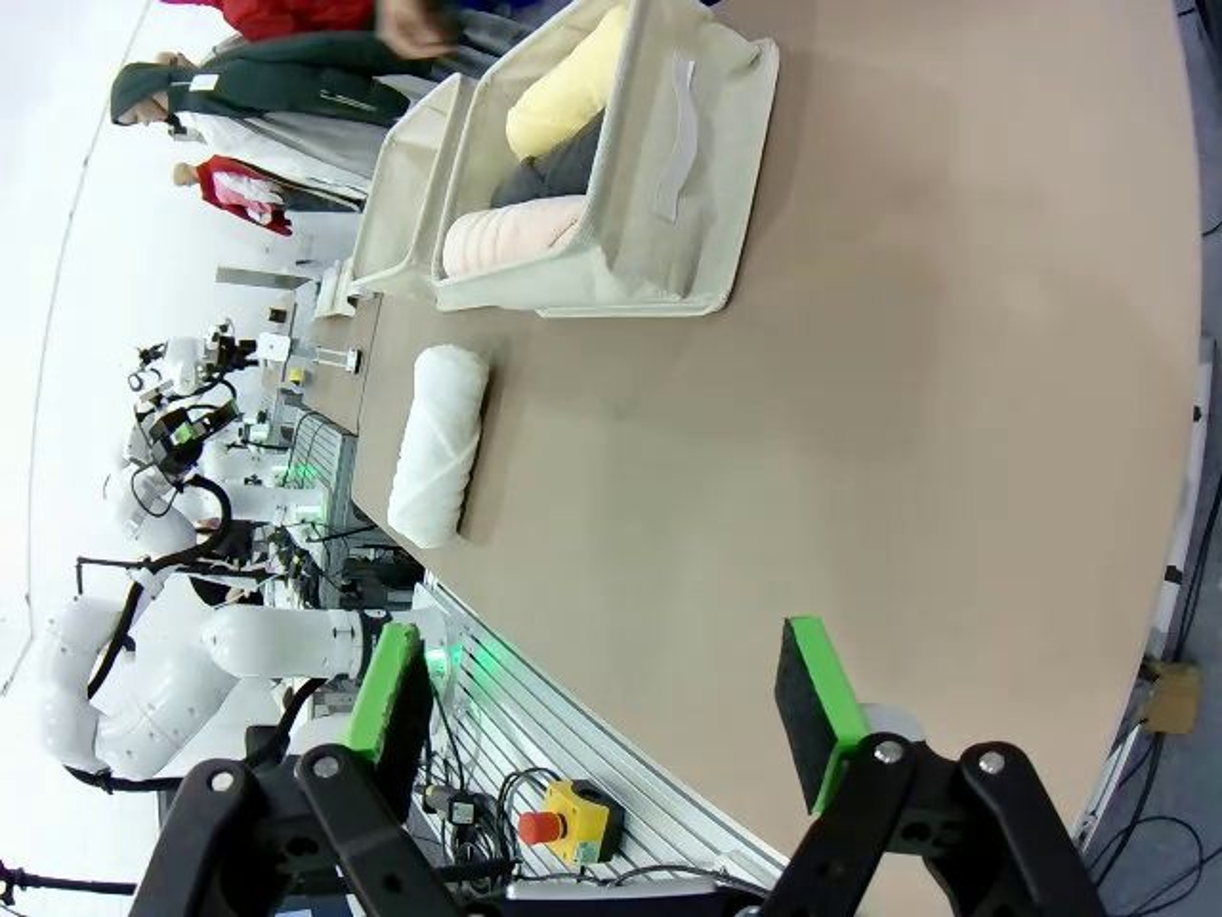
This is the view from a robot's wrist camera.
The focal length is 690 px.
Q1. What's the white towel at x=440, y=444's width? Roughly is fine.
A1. 8 cm

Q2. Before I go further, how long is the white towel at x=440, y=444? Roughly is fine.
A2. 22 cm

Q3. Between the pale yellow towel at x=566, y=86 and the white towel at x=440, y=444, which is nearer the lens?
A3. the pale yellow towel

